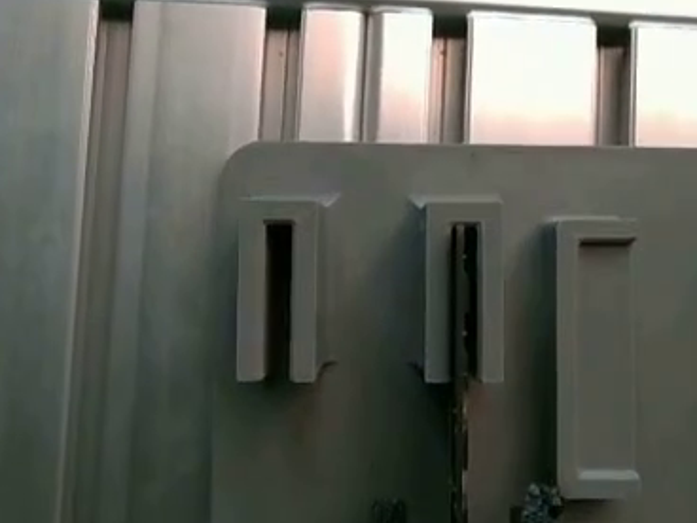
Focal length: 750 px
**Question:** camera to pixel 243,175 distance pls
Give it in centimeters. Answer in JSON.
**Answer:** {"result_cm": 16.9}

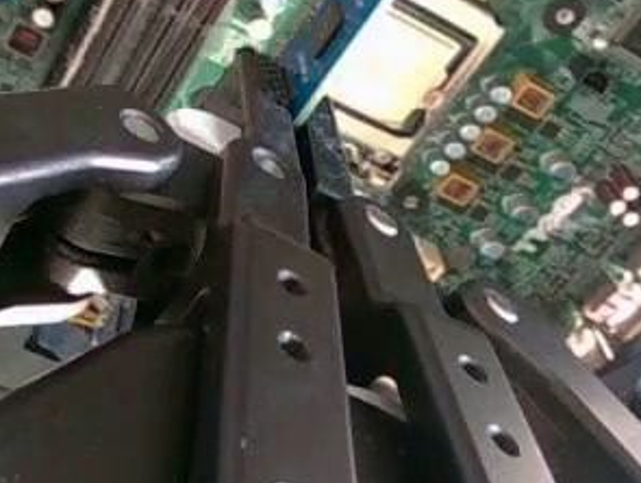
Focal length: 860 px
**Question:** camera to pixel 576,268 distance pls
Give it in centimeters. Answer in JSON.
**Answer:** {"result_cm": 31.9}

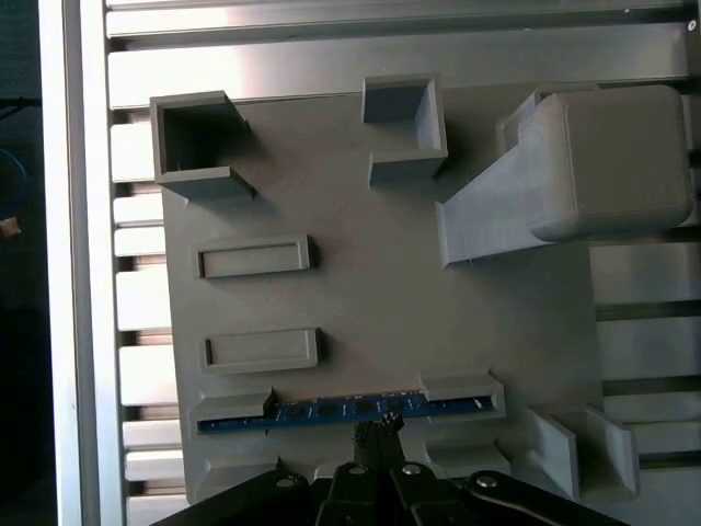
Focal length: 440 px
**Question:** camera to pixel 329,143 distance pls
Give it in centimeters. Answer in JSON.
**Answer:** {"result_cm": 22.4}

